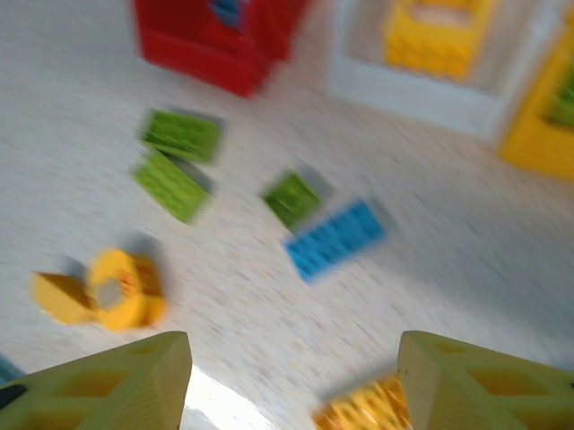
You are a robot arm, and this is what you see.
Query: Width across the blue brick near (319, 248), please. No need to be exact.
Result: Around 29 millimetres, I'd say.
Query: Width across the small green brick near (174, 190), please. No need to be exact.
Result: Around 30 millimetres, I'd say.
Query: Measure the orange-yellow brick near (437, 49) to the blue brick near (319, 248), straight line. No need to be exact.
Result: Approximately 159 millimetres.
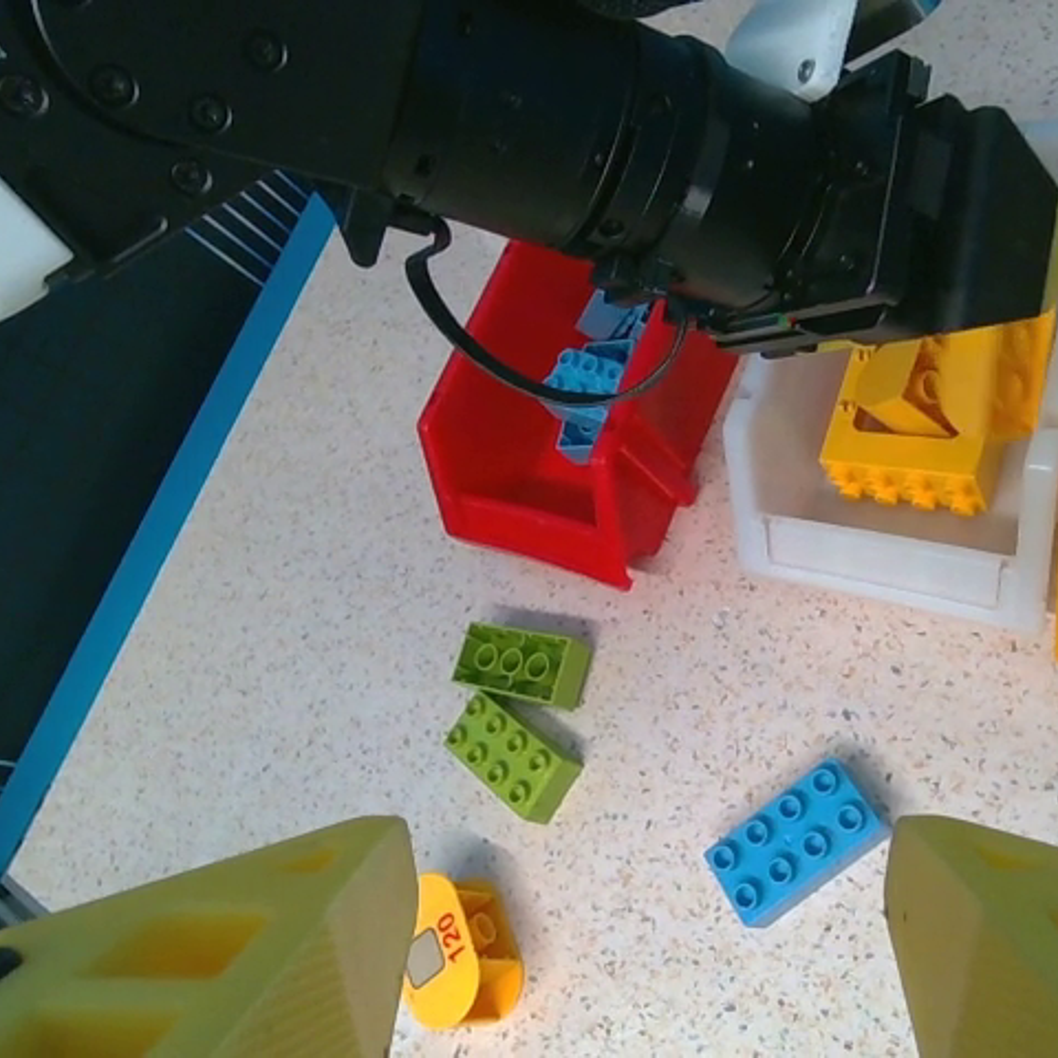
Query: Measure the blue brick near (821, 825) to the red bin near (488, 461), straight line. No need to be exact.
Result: Approximately 249 millimetres.
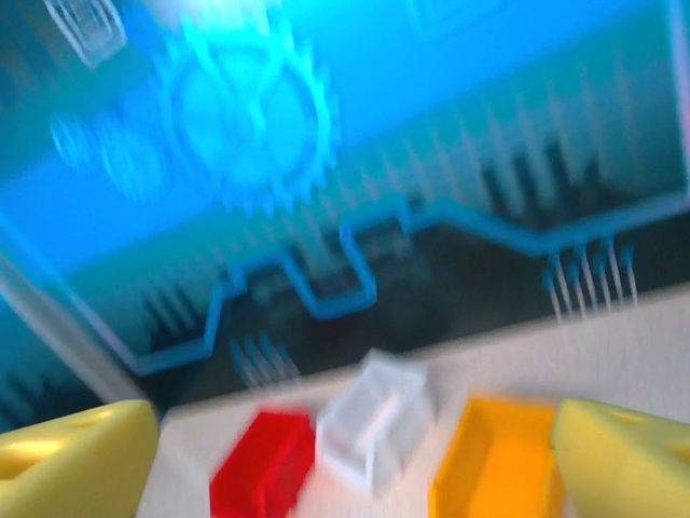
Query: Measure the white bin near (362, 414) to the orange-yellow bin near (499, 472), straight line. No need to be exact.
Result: Approximately 232 millimetres.
